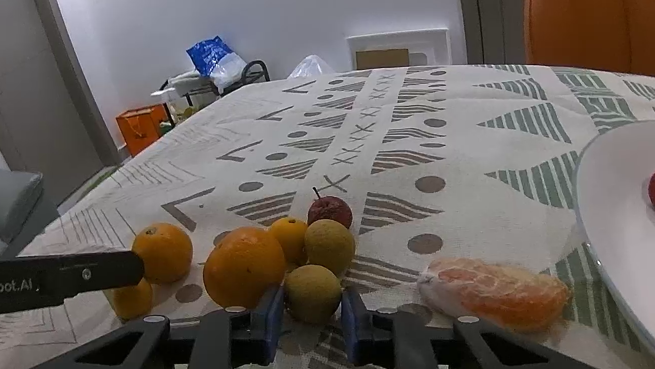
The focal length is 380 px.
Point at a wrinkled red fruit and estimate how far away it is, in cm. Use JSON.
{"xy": [330, 211], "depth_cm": 21.3}
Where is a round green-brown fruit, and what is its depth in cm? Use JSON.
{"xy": [313, 293], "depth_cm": 14.2}
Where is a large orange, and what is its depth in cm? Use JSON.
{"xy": [245, 266], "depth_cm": 17.2}
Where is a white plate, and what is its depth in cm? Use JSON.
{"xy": [606, 153], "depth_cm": 16.5}
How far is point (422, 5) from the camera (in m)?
1.42
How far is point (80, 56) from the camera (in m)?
2.17
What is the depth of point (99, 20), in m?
2.08
